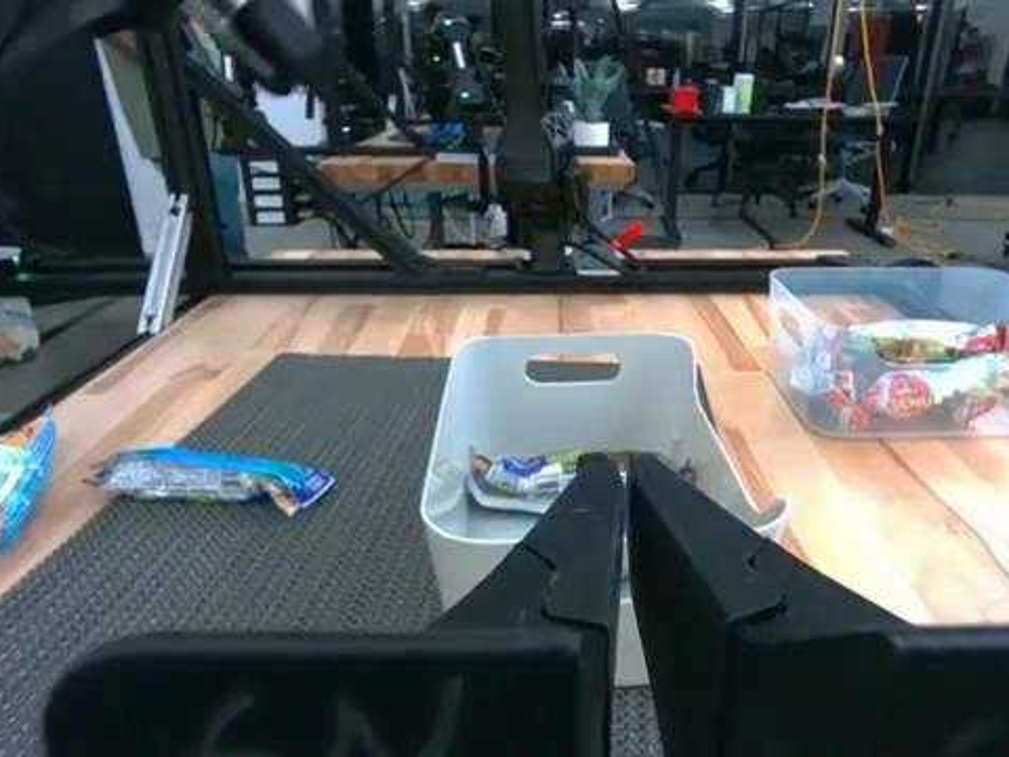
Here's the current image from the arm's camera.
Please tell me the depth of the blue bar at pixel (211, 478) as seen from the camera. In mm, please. 380 millimetres
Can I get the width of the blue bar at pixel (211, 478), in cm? 2.8 centimetres
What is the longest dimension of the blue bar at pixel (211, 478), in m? 0.135 metres
